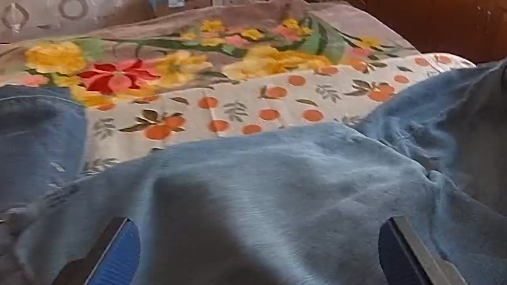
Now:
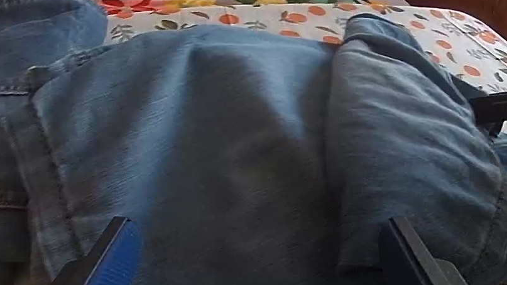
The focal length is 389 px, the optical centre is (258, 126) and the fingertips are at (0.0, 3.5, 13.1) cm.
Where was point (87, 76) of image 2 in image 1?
[60, 222]
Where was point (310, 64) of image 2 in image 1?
[281, 168]
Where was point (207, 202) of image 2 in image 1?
out of view
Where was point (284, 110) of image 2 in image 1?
[252, 233]
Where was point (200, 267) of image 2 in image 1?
out of view
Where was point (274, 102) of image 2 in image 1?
[240, 226]
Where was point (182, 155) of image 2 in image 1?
out of view
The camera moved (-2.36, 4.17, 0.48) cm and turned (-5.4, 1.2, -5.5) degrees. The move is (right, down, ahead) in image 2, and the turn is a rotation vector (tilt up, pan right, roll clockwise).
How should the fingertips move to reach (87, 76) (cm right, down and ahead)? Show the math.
Same point in image 1: (60, 222)
Lens distortion: too large to triangulate
Estimated depth ≈ 16.0 cm
Right of the camera ≈ -7.6 cm
Down from the camera ≈ -2.3 cm
From the fingertips = (right, down, depth) - fingertips = (-7.6, -2.3, 16.0) - (0.0, 3.5, 13.1) = (-7.6, -5.8, 2.9) cm
Between the fingers? no
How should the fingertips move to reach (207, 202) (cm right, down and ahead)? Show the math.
Same point in image 1: out of view, so can't triangulate
Estimated depth ≈ 15.6 cm
Right of the camera = (x - centre x) * depth / focal length = (207 - 258) * 15.6 / 389 = -2.0 cm
Down from the camera = (y - centre y) * depth / focal length = (202 - 126) * 15.6 / 389 = 3.0 cm
From the fingertips = (right, down, depth) - fingertips = (-2.0, 3.0, 15.6) - (0.0, 3.5, 13.1) = (-2.0, -0.5, 2.5) cm
Between the fingers? no
